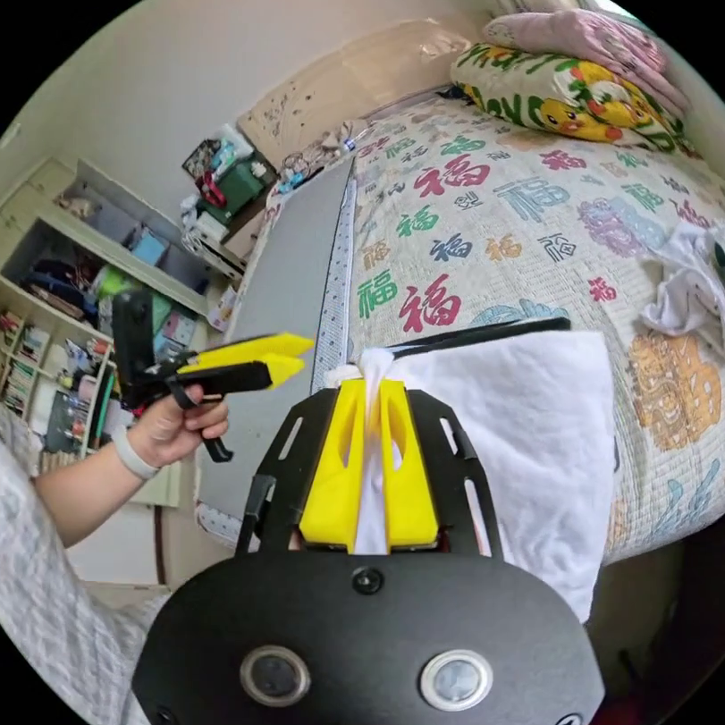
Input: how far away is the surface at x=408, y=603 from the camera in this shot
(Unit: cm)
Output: Close to 3.5 cm.
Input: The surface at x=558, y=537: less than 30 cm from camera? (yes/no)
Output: yes
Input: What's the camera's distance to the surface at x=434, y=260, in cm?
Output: 48.1 cm.
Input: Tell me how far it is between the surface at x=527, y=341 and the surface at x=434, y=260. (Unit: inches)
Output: It comes to 14.6 in.
